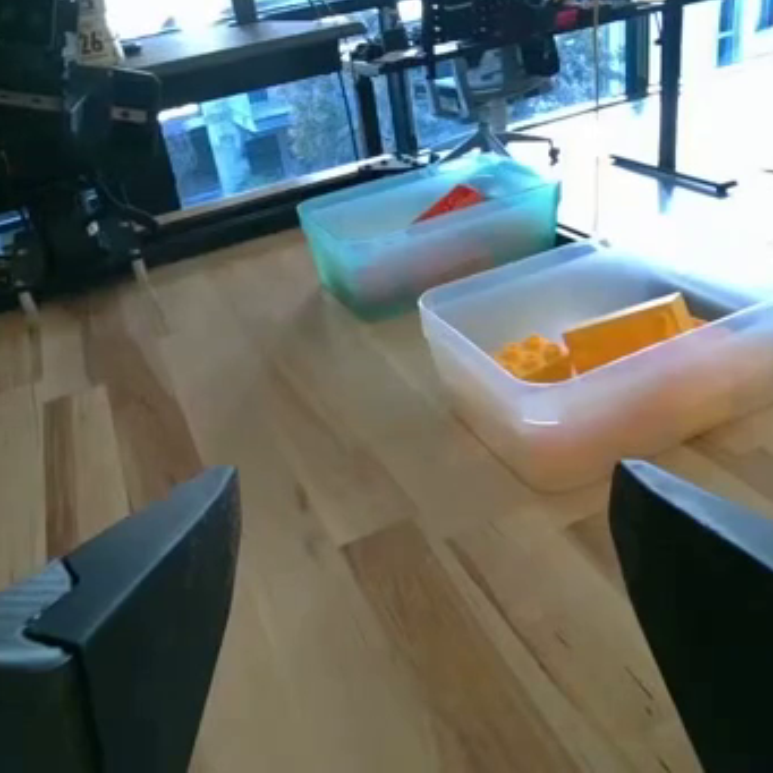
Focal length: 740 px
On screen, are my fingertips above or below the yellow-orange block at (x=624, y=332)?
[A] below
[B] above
A
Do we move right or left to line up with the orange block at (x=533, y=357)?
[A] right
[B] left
A
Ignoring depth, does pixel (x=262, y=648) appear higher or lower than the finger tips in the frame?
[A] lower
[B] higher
A
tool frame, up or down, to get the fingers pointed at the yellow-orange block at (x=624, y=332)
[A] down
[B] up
A
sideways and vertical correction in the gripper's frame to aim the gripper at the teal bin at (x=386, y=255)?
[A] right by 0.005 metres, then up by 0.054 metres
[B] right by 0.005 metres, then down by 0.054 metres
B
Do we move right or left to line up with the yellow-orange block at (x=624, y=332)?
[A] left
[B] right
B
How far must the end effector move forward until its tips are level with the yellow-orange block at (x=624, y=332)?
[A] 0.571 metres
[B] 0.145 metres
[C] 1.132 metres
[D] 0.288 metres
D
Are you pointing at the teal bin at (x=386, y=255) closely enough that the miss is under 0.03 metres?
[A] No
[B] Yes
A
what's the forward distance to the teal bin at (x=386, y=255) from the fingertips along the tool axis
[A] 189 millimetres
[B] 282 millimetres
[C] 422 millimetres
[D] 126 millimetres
C
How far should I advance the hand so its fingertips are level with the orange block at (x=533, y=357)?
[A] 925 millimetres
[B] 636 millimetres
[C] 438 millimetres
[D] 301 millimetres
D
